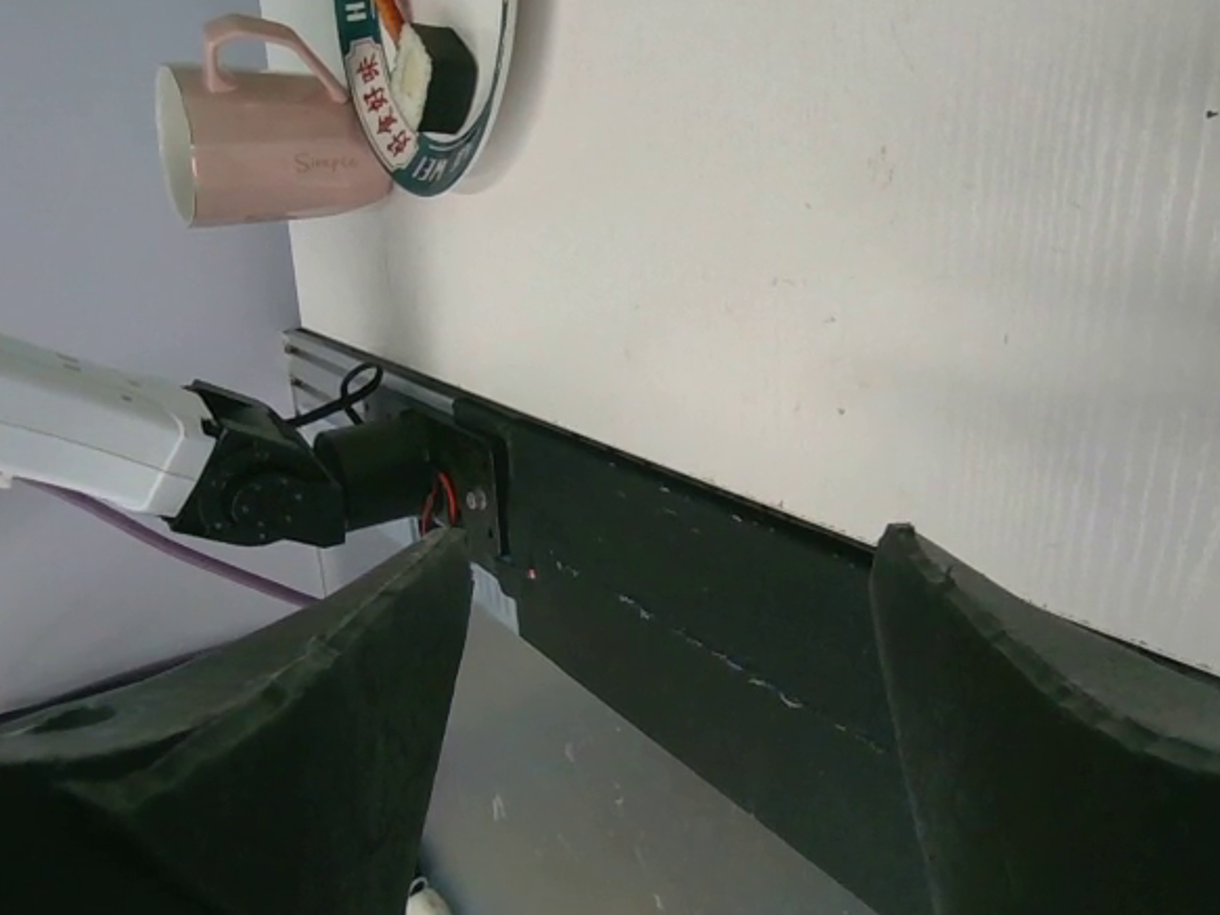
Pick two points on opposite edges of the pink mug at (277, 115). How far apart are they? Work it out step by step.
Real size ≈ 10.4 cm
Edges: (157, 127), (350, 108)
Size in pixels = √((350 − 157)² + (127 − 108)²) = 194 px
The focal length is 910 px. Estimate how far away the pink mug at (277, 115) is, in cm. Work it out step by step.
Depth = focal length × real size / size in pixels = 910 × 10.4 / 194 = 48.8 cm
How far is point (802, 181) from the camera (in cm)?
28.1
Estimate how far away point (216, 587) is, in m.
0.814
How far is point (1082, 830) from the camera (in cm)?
7.4
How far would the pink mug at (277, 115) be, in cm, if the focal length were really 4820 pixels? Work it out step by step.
Depth = focal length × real size / size in pixels = 4820 × 10.4 / 194 = 258.4 cm
